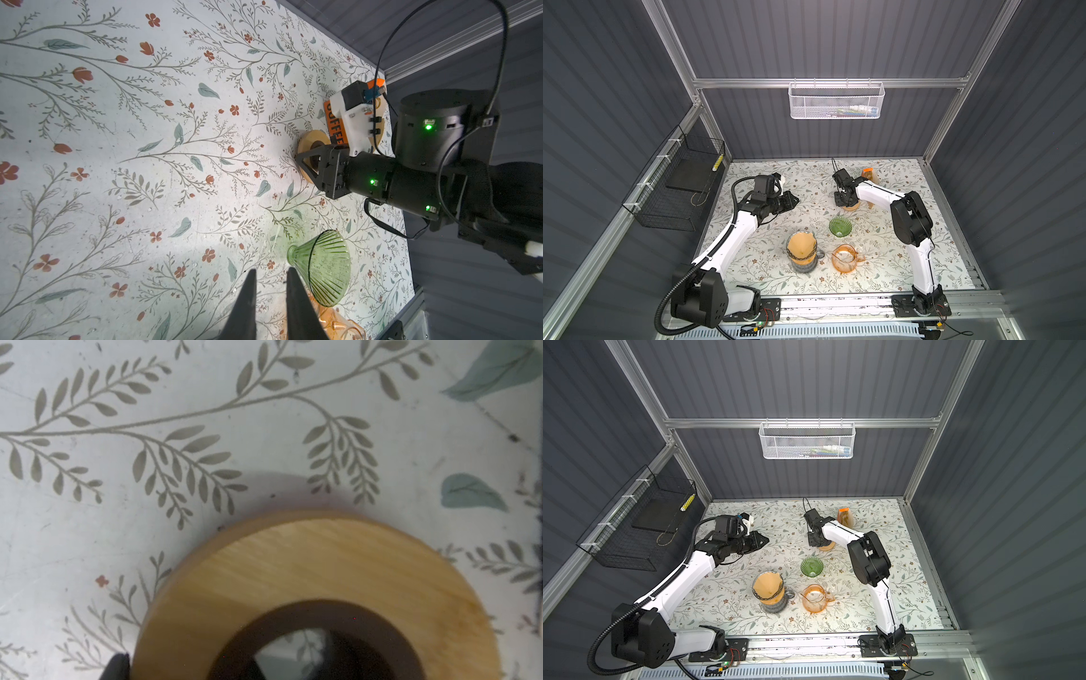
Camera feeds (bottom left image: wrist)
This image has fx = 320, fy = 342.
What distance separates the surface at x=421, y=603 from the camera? 94 mm
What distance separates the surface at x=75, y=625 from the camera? 101 mm
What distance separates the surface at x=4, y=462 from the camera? 88 mm
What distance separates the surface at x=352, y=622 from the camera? 90 mm
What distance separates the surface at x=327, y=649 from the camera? 123 mm
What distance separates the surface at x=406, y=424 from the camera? 120 mm
